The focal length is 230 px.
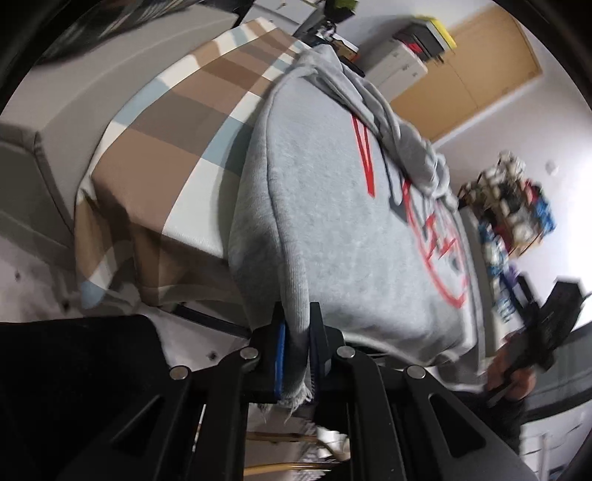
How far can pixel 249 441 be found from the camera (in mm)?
330

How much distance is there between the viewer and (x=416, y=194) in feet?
0.92

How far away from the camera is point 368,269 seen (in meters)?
0.15

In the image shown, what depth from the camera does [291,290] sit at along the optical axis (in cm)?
10.0

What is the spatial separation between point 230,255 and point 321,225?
0.06 meters

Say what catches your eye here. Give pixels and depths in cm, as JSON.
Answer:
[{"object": "checked bed cover", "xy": [167, 148], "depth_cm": 10.1}, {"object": "grey sweatshirt", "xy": [333, 222], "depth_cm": 15.1}]

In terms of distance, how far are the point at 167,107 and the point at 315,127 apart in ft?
0.43

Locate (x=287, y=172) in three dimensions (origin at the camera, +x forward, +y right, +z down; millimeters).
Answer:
(141, -6, -50)

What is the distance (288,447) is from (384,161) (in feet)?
1.87

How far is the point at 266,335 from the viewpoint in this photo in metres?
0.09

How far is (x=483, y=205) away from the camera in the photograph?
0.93 meters

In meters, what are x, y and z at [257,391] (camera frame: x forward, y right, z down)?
(0.063, -0.013, 0.045)

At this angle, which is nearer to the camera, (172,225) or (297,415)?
(172,225)

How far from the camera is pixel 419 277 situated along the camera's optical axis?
7.96 inches

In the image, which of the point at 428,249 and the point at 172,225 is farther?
the point at 428,249

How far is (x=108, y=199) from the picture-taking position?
8.0 cm

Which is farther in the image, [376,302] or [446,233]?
[446,233]

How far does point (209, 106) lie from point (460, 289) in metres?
0.38
